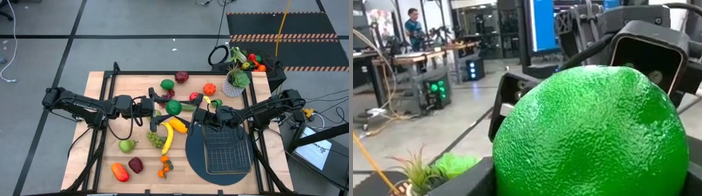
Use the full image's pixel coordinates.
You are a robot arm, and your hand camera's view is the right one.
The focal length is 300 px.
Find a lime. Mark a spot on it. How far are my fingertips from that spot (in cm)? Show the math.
Where the fingertips would meet: at (581, 174), depth ≈ 11.0 cm
Lime: at (591, 138), depth ≈ 8.2 cm
Ahead = object depth - fingertip depth = 8.2 - 11.0 = -2.8 cm
Right of the fingertips ≈ 0.0 cm
Down from the fingertips ≈ -1.5 cm
Straight-line distance = √(ahead² + right² + down²) = √((-2.8)² + 0.0² + (-1.5)²) = 3.2 cm
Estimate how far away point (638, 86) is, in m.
0.088
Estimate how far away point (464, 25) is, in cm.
590.5
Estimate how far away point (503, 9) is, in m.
5.807
